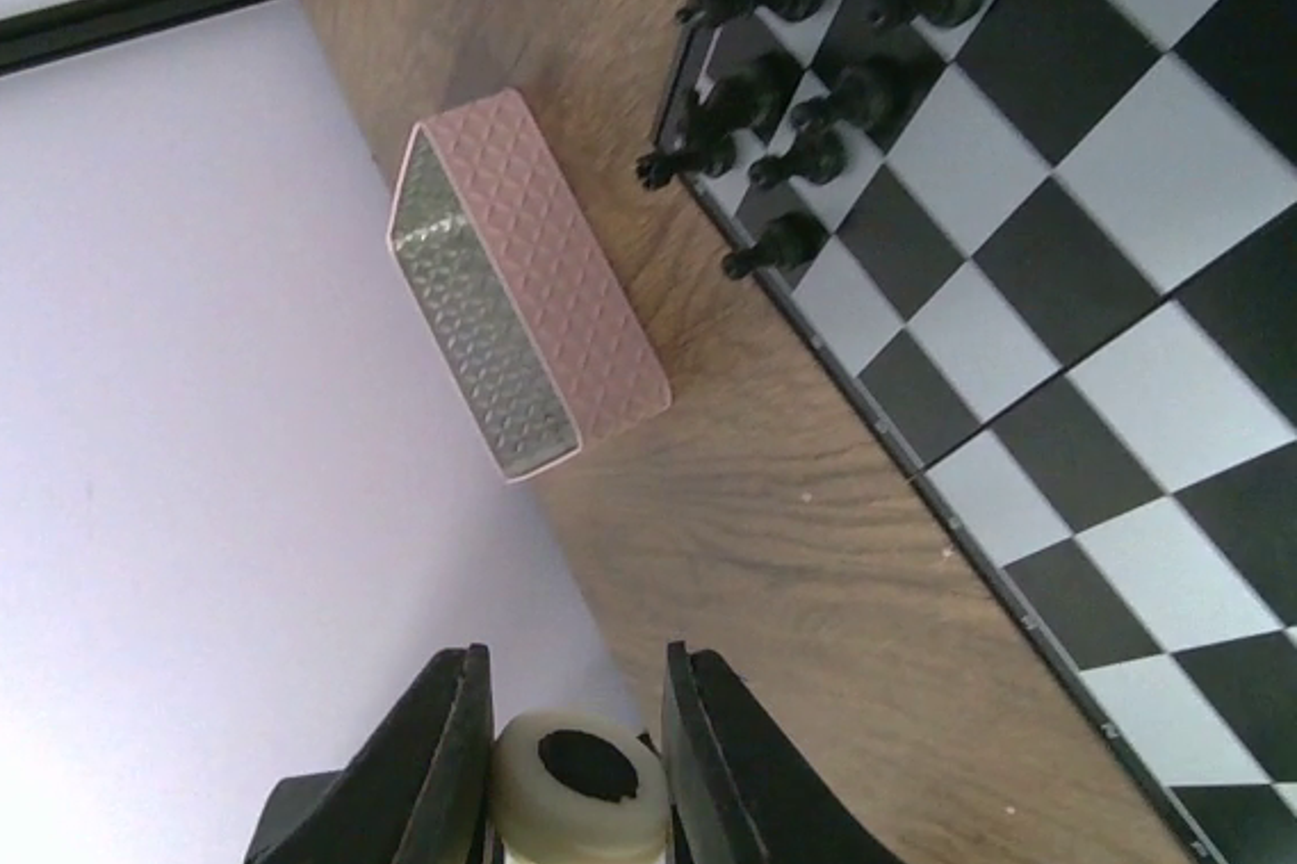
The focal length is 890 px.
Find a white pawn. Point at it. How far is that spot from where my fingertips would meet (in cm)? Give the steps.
Where the fingertips would meet: at (577, 699), depth ≈ 9.5 cm
White pawn: at (580, 789), depth ≈ 8.9 cm
Forward = object depth - fingertip depth = 8.9 - 9.5 = -0.6 cm
Right of the fingertips ≈ 0.0 cm
Down from the fingertips ≈ 0.7 cm
Distance = √(forward² + right² + down²) = √((-0.6)² + 0.0² + 0.7²) = 0.9 cm
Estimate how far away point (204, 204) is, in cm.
72.5
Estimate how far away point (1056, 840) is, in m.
0.30
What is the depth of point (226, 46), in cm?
74.9
